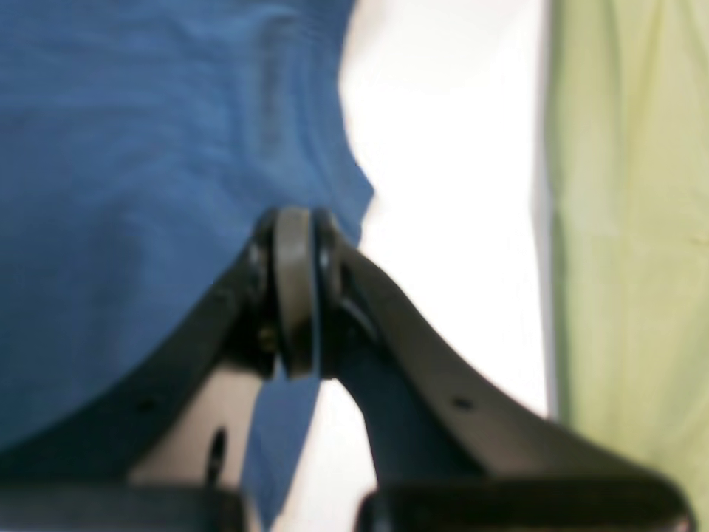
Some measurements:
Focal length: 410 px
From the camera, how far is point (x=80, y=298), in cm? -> about 18.7cm
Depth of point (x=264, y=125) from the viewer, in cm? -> about 22.3cm
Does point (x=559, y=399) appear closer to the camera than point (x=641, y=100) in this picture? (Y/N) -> Y
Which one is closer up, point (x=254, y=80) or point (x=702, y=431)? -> point (x=254, y=80)
